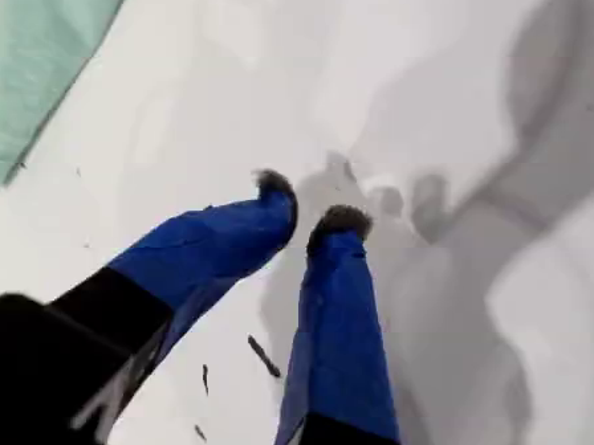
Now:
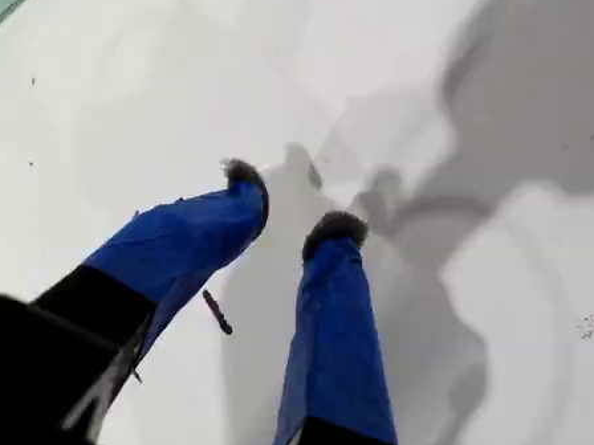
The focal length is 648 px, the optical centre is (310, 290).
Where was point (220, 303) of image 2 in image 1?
[265, 347]
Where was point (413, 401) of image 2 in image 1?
[465, 420]
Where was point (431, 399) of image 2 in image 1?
[484, 414]
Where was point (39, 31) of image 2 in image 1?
[80, 126]
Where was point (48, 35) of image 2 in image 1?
[88, 128]
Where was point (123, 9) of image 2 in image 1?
[148, 91]
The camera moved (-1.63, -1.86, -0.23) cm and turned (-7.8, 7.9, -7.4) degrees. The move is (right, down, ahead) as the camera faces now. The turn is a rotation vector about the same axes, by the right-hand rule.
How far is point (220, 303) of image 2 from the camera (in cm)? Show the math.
Match in image 1: (265, 347)
Lens distortion: small
With the camera's turn undone = (265, 347) rotated by (7.8, -7.9, 7.4) degrees = (173, 247)
Shift in y = 247 - 303 = -56 px
Pixels from centre = 247 - 290 = -43 px
Depth = (focal length * move down - pixels from centre * move ahead) / shift = (648 * (-1.86) - (-43) * (-0.23)) / (-56) = (-1205.28 - 9.89) / (-56) = -1215.17 / (-56) = 21.7 cm
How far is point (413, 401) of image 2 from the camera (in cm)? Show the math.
Match in image 1: (465, 420)
Lens distortion: small
With the camera's turn undone = (465, 420) rotated by (7.8, -7.9, 7.4) degrees = (359, 341)
Shift in y = 341 - 401 = -60 px
Pixels from centre = 341 - 290 = 51 px
Depth = (focal length * move down - pixels from centre * move ahead) / shift = (648 * (-1.86) - 51 * (-0.23)) / (-60) = (-1205.28 - (-11.73)) / (-60) = -1193.55 / (-60) = 19.9 cm
